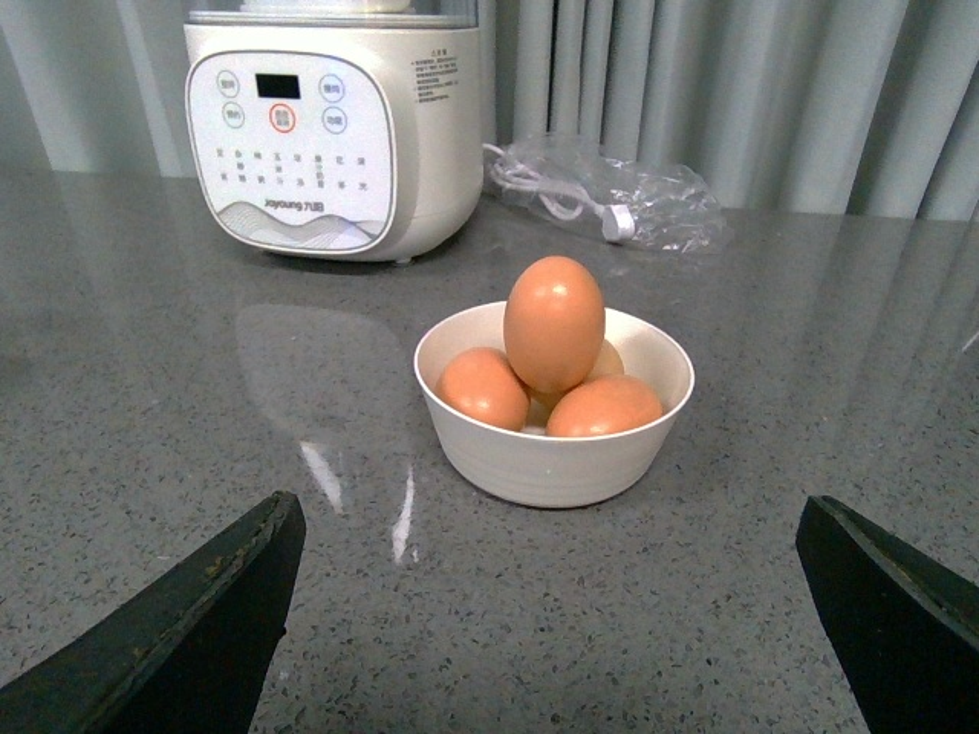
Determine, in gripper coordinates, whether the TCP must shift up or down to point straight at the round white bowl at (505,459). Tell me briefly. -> Shift down.
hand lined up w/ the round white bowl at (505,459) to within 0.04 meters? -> No
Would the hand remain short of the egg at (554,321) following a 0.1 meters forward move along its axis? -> Yes
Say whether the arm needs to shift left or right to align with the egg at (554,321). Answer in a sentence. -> For alignment with the egg at (554,321), the direction of travel is right.
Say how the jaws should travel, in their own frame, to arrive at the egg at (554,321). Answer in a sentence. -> The gripper should go 0.017 meters to the right, 0.034 meters down and 0.144 meters forward.
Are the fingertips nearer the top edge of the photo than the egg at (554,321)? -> No.
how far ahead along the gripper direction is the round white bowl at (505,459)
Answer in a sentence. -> The forward offset of the round white bowl at (505,459) from the gripper's fingertips along the gripper's axis is 0.110 meters.
